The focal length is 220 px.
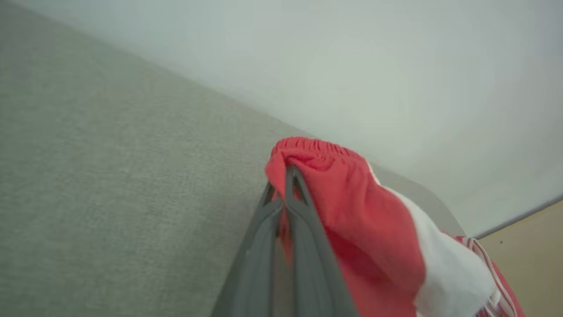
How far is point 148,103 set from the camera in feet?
0.789

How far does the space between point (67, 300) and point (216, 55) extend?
0.430m

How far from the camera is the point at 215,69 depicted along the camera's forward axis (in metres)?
0.437

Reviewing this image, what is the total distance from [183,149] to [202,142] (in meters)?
0.027

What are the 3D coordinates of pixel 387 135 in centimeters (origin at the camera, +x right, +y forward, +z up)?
(29.2, 58.1, 9.0)

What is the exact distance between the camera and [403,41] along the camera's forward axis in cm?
42.3

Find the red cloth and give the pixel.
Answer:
(352, 211)

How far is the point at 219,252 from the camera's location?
0.176m

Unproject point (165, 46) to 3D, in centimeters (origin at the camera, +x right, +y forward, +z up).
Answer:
(-22.3, 40.1, 23.6)

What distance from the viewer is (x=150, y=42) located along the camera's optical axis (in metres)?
0.394

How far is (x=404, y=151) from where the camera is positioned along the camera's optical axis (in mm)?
625

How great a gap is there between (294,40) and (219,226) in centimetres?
38.4

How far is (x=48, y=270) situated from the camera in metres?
0.115

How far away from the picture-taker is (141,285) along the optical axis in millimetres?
135

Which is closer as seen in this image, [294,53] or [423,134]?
[294,53]

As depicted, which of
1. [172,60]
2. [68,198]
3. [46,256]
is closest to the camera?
[46,256]

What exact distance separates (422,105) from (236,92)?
0.459 meters

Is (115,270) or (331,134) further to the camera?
(331,134)
